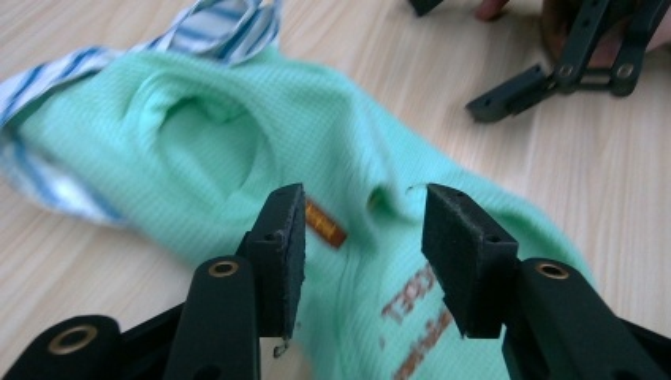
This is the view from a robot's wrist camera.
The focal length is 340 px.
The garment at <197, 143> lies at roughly 164 millimeters from the camera.
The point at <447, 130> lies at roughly 200 millimeters from the camera.
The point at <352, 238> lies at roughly 157 millimeters from the camera.
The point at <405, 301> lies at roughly 155 millimeters from the camera.
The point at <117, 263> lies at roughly 147 millimeters from the camera.
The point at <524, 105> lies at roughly 183 millimeters from the camera.
